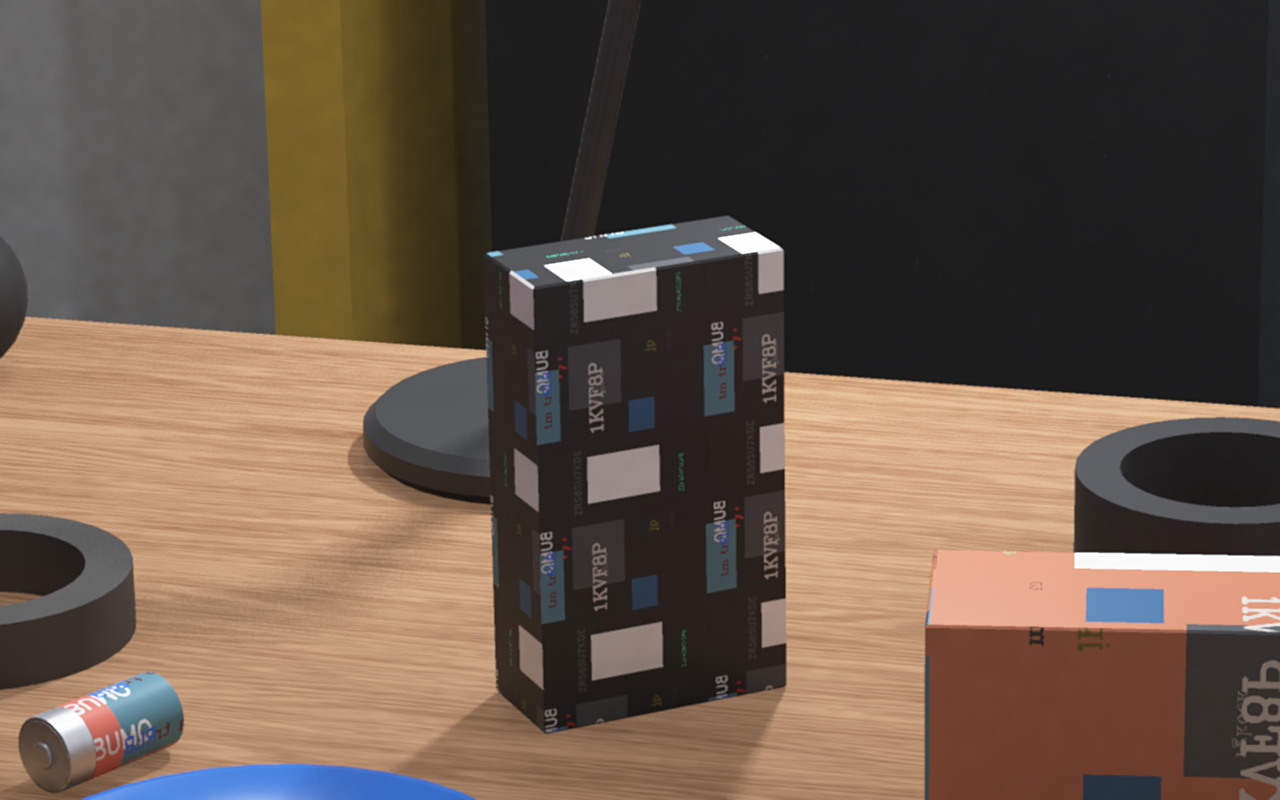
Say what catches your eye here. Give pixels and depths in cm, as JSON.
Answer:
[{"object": "battery", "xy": [100, 732], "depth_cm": 157.9}]

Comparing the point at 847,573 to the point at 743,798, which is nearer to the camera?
the point at 743,798

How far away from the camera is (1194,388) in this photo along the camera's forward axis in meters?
3.290

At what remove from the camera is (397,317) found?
345.7cm

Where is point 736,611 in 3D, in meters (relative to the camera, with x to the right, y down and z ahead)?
(0.032, 0.071, 1.637)

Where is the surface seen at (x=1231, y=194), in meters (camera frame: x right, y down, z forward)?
(0.393, -0.137, 3.238)

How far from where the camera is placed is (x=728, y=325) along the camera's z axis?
1.602 metres

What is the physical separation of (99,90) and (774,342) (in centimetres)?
262.9

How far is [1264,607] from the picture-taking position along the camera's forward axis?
1.514 meters

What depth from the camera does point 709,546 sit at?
1625mm

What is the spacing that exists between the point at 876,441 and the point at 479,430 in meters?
0.156

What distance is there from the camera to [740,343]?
5.269ft

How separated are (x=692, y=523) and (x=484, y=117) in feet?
6.654

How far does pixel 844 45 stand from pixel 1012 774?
1.793m

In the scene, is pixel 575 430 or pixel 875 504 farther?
pixel 875 504

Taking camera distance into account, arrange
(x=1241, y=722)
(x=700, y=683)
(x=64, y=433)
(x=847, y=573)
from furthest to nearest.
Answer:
(x=64, y=433), (x=847, y=573), (x=700, y=683), (x=1241, y=722)

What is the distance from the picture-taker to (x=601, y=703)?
1.625 m

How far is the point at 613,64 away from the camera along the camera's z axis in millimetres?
1821
